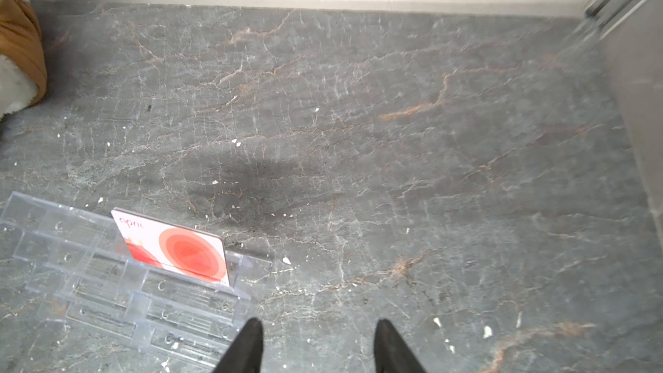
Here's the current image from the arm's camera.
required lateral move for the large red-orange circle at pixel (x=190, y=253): left
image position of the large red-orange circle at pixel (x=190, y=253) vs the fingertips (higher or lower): higher
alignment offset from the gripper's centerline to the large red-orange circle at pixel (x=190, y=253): 9 centimetres to the left / 4 centimetres down
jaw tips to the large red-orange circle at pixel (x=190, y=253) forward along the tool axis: 9 centimetres
